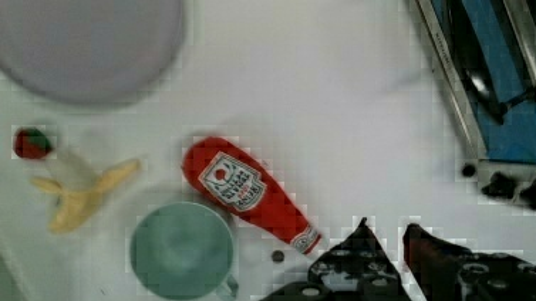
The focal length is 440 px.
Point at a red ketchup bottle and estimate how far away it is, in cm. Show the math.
Pixel: (245, 192)
Edges: (189, 147), (318, 244)
Size in pixels = √((318 − 189)² + (244 − 147)²) = 161 px
Physical size ≈ 16.6 cm
Depth = focal length × physical size / size in pixels = 440 × 16.6 / 161 = 45.4 cm
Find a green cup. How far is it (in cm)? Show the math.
Pixel: (181, 249)
Edges: (130, 251), (233, 251)
Size in pixels = 233 − 130 = 103 px
Physical size ≈ 10.4 cm
Depth = focal length × physical size / size in pixels = 440 × 10.4 / 103 = 44.4 cm
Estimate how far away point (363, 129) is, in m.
0.47
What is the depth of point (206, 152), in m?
0.44
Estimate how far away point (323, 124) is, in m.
0.47
